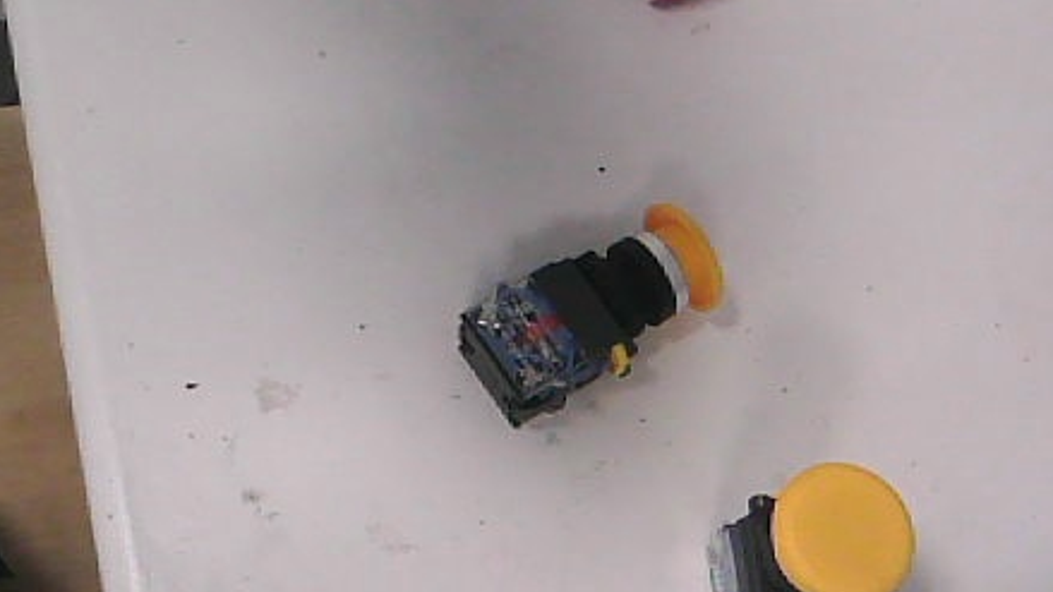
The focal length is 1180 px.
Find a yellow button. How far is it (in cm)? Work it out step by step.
Pixel: (845, 538)
Edges: (773, 536), (912, 536)
Apparent span = 912 − 773 = 139 px
Real span ≈ 3.7 cm
Distance = focal length × real span / apparent span = 1180 × 3.7 / 139 = 31.4 cm
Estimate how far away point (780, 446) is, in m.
0.378
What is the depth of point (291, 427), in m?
0.342
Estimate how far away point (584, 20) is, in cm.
40.7
